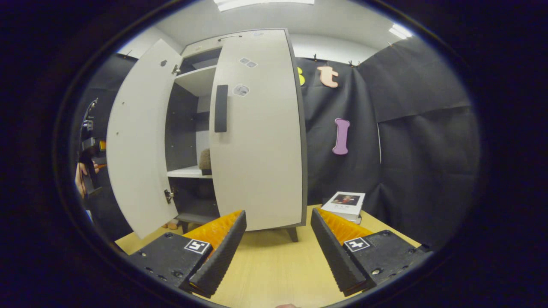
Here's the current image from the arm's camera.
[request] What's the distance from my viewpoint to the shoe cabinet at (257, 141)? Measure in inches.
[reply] 13.7 inches
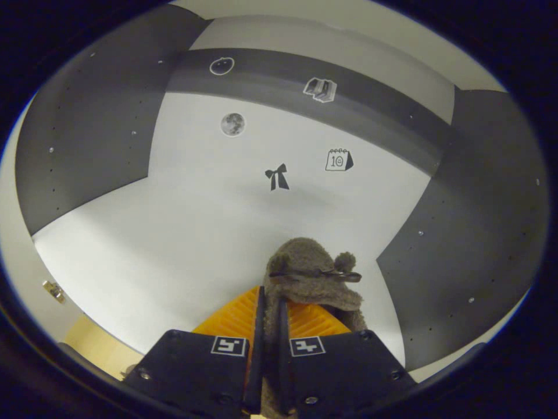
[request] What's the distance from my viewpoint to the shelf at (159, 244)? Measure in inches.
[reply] 7.3 inches
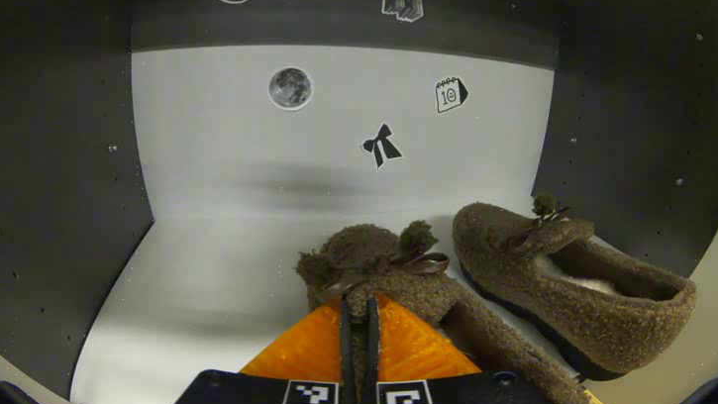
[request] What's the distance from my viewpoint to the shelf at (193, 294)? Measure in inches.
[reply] 8.4 inches
